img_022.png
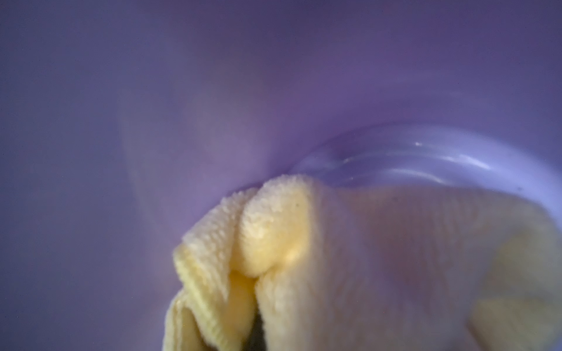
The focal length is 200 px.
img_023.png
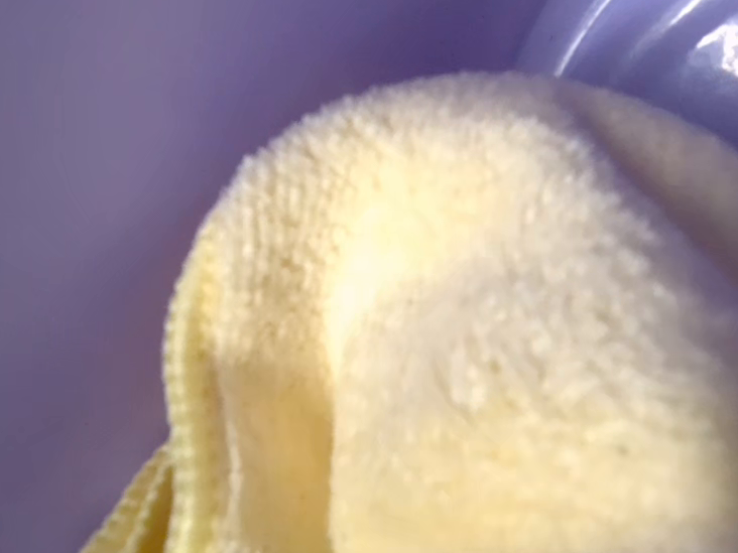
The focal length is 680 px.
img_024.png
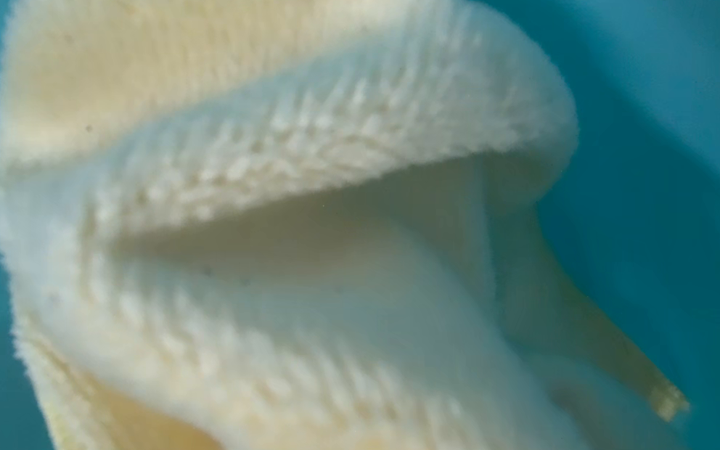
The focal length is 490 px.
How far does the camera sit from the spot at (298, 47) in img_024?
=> Close to 65 millimeters.
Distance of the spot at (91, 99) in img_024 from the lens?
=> Approximately 72 millimeters.
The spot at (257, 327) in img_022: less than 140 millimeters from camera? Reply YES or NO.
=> YES
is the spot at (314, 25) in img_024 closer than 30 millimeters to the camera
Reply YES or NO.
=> NO
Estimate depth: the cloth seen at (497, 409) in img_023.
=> Approximately 67 millimeters.
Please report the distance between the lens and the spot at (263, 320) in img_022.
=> 68 millimeters or so.
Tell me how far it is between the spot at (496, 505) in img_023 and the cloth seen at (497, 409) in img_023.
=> Approximately 9 millimeters.
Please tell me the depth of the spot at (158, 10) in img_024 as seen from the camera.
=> I'd estimate 66 millimeters.
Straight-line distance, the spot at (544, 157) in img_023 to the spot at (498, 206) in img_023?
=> Roughly 8 millimeters.
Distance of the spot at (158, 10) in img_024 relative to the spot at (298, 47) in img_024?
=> roughly 20 millimeters
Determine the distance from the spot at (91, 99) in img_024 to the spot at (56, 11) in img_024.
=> 11 millimeters or so.
